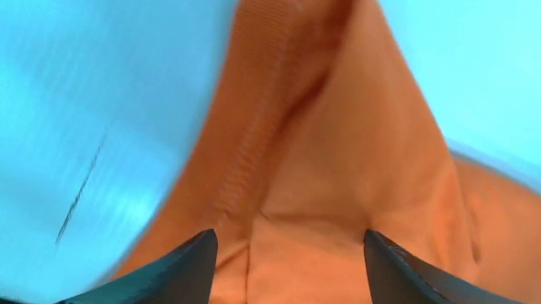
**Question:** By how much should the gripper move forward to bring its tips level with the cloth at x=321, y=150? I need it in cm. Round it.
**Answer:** 2 centimeters or so.

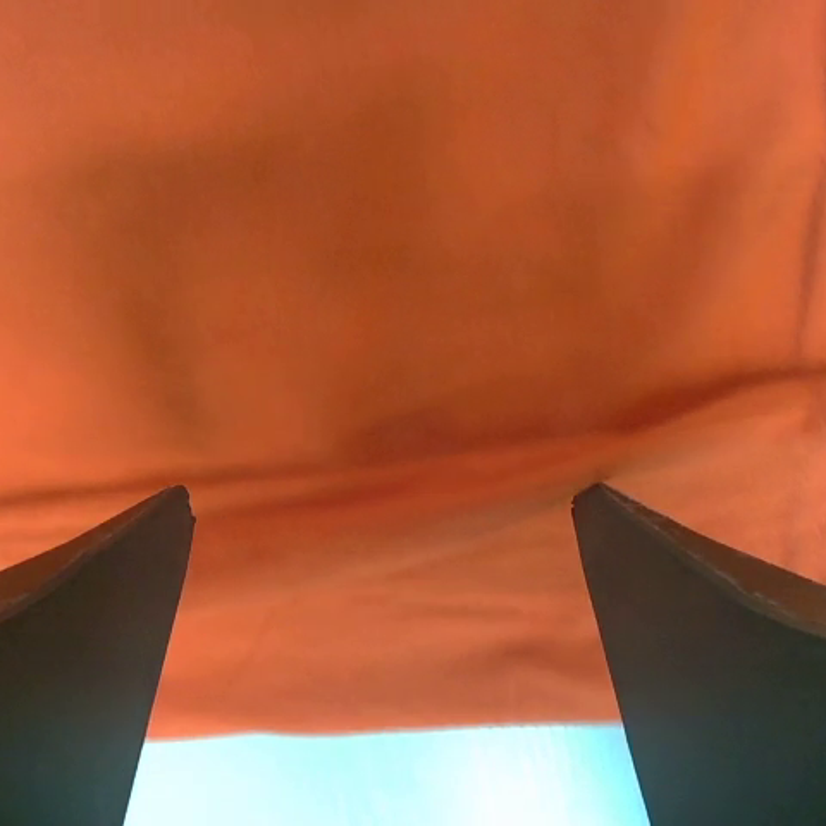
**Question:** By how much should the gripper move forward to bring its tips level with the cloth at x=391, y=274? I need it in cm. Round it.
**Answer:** 3 centimeters or so.

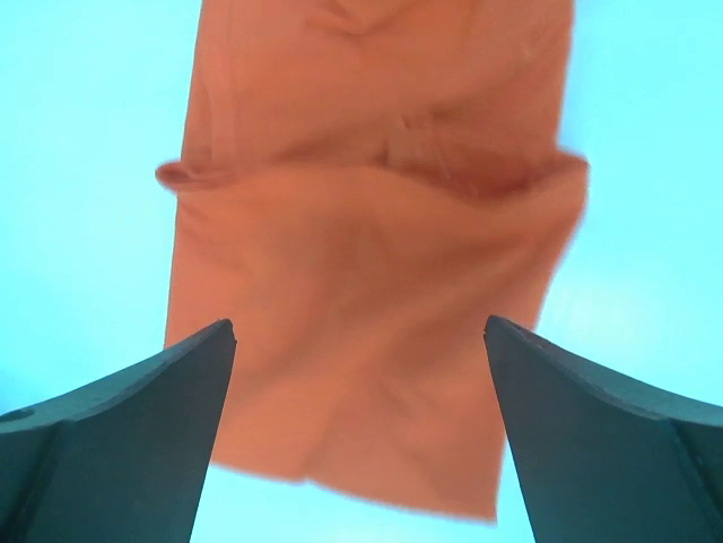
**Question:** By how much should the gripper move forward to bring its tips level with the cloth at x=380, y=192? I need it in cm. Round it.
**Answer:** 10 centimeters or so.

